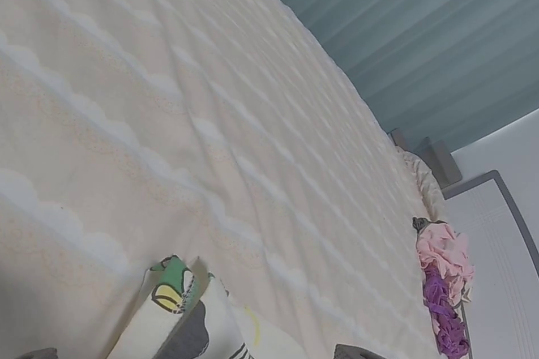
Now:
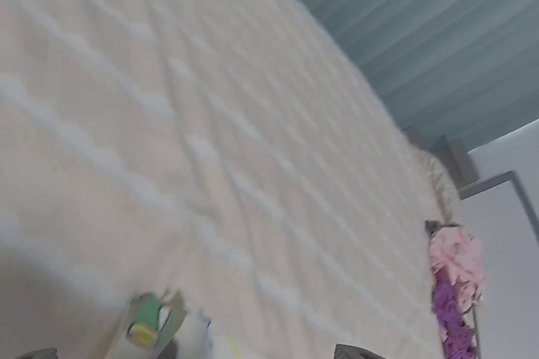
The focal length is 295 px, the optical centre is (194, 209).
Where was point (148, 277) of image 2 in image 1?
[165, 247]
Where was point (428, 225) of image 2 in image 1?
[416, 222]
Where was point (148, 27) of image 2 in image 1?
[152, 16]
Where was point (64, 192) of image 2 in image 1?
[78, 160]
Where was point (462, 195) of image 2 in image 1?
[446, 194]
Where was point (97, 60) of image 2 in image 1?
[106, 40]
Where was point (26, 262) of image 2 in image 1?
[40, 227]
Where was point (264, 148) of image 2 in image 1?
[264, 135]
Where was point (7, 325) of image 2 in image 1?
[19, 293]
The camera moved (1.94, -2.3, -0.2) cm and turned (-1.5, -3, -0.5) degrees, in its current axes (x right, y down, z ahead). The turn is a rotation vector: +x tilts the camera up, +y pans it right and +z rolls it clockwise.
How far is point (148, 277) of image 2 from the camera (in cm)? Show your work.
Match in image 1: (165, 247)
Lens distortion: small
Corrected for the turn = (165, 247) rotated by (1.5, 3, 0.5) degrees = (180, 239)
Shift in y = 239 − 277 = -38 px
Pixels from centre = 239 − 209 = 30 px
Depth = (focal length × move down − pixels from centre × move ahead) ÷ shift = (295 × (-2.3) − 30 × (-0.2)) ÷ (-38) = (-678.5 − (-6)) ÷ (-38) = -672.5 ÷ (-38) = 17.7 cm
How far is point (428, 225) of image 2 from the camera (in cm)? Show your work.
Match in image 1: (416, 222)
Lens distortion: too large to triangulate
Depth ≈ 77.9 cm
